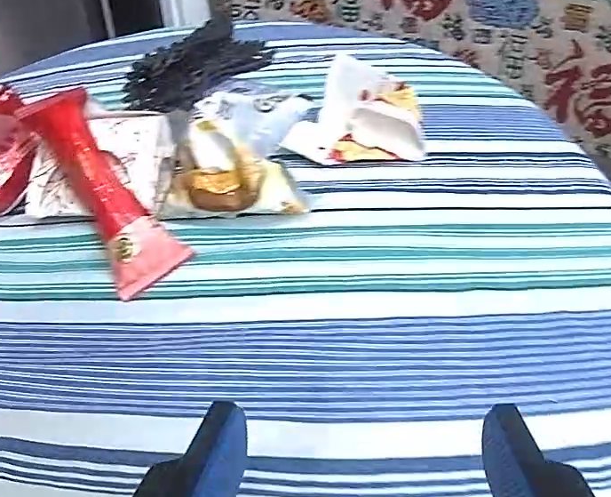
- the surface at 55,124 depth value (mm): 264
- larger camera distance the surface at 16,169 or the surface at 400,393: surface at 16,169
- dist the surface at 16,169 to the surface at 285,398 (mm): 224
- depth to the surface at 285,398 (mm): 206
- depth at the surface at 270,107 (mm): 259
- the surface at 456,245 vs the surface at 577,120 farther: surface at 577,120
